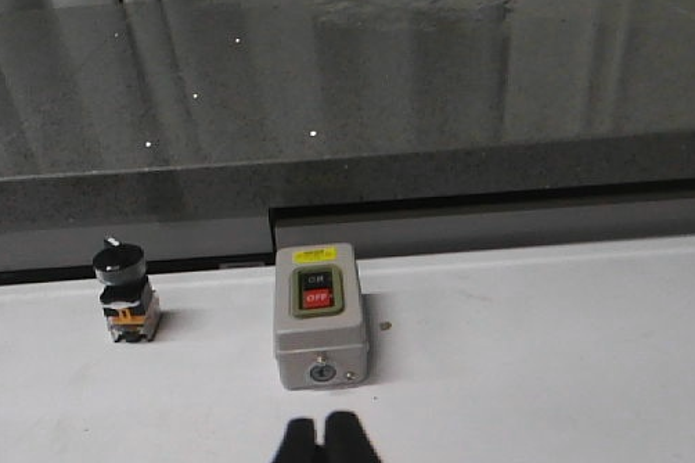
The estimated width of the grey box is 55 mm.
